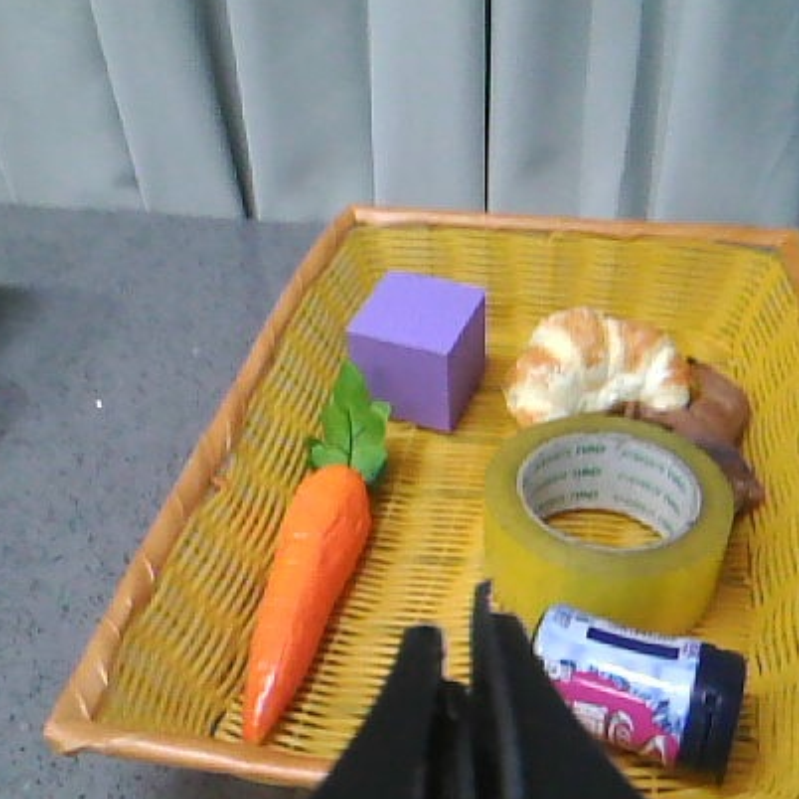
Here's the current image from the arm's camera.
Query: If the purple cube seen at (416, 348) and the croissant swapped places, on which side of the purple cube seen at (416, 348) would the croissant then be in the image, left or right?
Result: left
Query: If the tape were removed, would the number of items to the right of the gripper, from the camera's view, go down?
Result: yes
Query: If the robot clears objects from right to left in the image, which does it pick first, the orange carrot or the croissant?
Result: the croissant
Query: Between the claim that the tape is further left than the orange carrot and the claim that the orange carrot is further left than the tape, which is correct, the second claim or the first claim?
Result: the second claim
